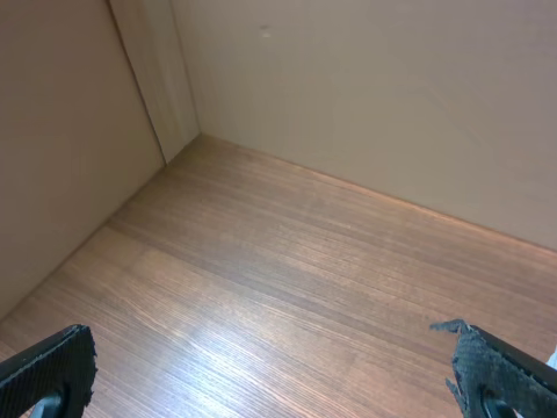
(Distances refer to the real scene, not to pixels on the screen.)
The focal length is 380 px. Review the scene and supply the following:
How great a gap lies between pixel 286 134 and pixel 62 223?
0.403 meters

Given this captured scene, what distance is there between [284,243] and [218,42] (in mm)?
347

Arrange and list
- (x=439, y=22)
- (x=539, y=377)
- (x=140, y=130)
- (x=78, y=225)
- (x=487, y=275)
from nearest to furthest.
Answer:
(x=539, y=377), (x=439, y=22), (x=487, y=275), (x=78, y=225), (x=140, y=130)

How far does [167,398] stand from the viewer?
0.462m

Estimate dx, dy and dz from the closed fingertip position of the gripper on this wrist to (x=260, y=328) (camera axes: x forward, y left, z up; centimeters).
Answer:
(42.0, 2.3, -12.9)

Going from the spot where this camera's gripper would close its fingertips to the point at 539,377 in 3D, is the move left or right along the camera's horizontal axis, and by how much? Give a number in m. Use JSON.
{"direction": "right", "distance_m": 0.048}

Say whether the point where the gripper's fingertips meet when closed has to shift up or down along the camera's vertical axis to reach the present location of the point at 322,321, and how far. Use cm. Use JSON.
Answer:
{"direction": "down", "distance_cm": 11.9}

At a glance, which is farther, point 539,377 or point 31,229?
point 31,229

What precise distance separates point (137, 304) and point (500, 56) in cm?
56.9

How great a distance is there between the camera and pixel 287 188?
2.255 ft

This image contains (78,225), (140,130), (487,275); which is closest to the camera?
(487,275)

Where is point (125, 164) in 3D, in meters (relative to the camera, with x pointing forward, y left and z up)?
(0.676, 0.275, 0.080)

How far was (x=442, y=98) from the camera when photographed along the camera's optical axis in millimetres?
486

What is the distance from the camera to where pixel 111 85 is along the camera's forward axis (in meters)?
0.591

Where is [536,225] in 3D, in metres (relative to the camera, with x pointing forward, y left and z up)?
(0.546, -0.377, -0.025)

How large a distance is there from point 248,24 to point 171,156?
0.320 metres

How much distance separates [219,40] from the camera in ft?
2.013

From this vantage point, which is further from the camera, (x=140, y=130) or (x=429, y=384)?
(x=140, y=130)

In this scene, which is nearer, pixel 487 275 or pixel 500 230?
pixel 487 275

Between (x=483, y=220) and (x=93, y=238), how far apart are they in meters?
0.642

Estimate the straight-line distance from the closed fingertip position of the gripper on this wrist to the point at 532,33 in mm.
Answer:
450

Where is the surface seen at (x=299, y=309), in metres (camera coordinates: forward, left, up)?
(0.530, -0.030, -0.141)

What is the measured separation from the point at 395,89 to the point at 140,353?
0.496 meters

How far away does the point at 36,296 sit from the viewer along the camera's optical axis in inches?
22.67

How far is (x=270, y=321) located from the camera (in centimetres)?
52.1

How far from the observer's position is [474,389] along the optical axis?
0.087 m

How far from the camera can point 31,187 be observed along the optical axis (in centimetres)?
53.5
